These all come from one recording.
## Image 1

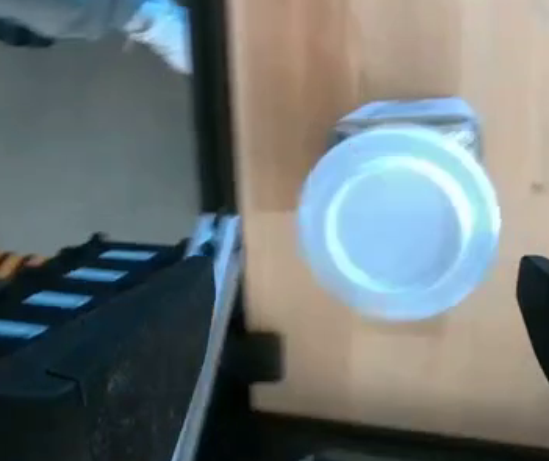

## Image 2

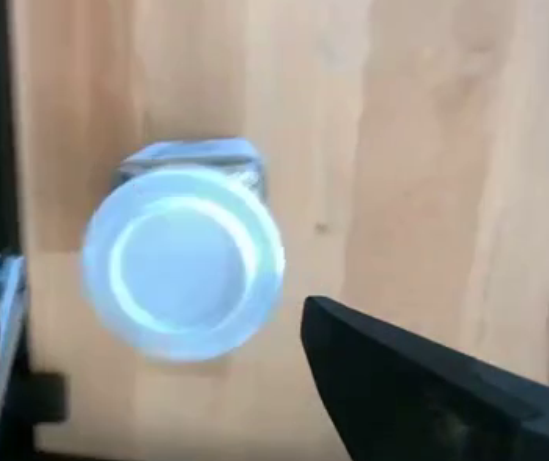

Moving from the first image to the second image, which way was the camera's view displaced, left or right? right
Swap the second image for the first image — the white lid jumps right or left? right
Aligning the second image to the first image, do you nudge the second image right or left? right
